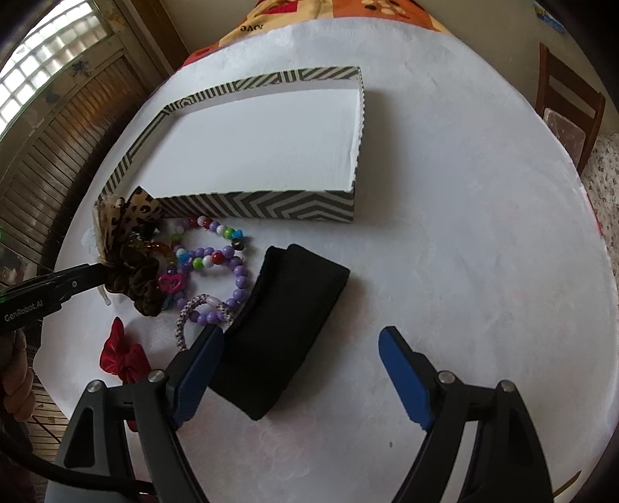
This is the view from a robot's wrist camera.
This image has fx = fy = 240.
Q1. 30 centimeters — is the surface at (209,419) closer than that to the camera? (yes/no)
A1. Yes.

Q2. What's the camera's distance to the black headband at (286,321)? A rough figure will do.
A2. Roughly 13 centimeters.

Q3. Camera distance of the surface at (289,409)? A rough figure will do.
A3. Roughly 13 centimeters.

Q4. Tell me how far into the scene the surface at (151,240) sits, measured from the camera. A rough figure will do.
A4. Roughly 21 centimeters.

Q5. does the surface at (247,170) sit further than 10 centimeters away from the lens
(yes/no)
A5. Yes.

